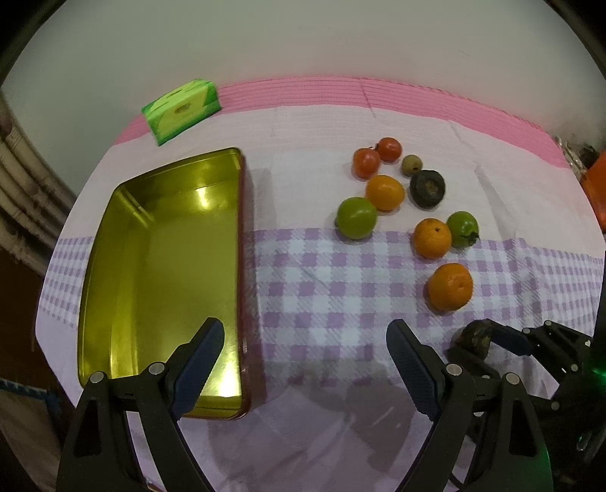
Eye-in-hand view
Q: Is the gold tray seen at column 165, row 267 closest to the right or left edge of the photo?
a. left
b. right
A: a
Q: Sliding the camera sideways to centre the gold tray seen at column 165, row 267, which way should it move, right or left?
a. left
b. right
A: a
